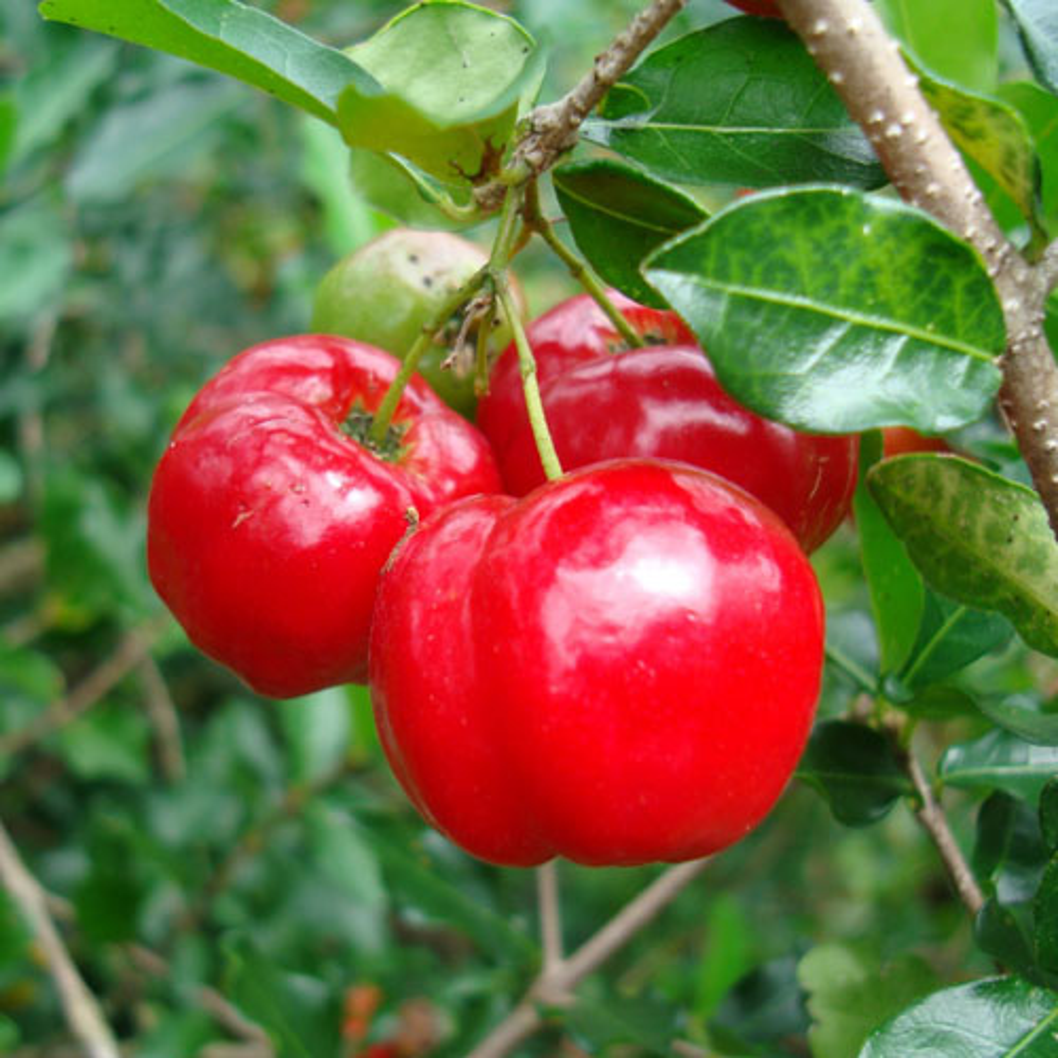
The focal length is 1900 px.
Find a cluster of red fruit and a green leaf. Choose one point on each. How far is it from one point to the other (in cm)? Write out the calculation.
Cluster of red fruit: pixel (517, 580), depth ≈ 9.8 cm
Green leaf: pixel (836, 316), depth ≈ 9.7 cm
Offset in the image plane ≈ 2.1 cm
Depth offset = 9.8 - 9.7 = 0.1 cm
Total distance = √(offset in the image plane² + depth offset²) = √(2.1² + 0.1²) = 2.1 cm
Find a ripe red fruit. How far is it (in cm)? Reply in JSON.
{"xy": [599, 667], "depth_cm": 9.5}
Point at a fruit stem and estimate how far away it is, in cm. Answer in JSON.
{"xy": [530, 384], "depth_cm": 10.6}
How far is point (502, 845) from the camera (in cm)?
10.5
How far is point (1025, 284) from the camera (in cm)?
10.1
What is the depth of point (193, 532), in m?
0.11
